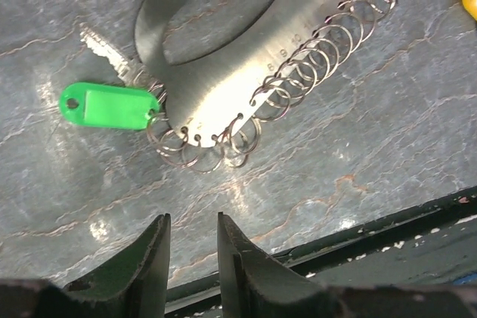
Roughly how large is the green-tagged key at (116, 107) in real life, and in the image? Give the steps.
Actual span: about 4.4 cm
Edge pixels: (59, 101), (151, 112)
Apparent span = sqrt((151 - 59)^2 + (112 - 101)^2) = 93 px
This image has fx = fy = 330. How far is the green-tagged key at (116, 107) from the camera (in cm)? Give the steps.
Distance from the camera = focal length * actual span / apparent span = 330 * 4.4 / 93 = 15.6 cm
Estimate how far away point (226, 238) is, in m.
0.113
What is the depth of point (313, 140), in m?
0.202
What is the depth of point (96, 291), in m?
0.068
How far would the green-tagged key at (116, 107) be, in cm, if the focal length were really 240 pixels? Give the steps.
Distance from the camera = focal length * actual span / apparent span = 240 * 4.4 / 93 = 11.4 cm
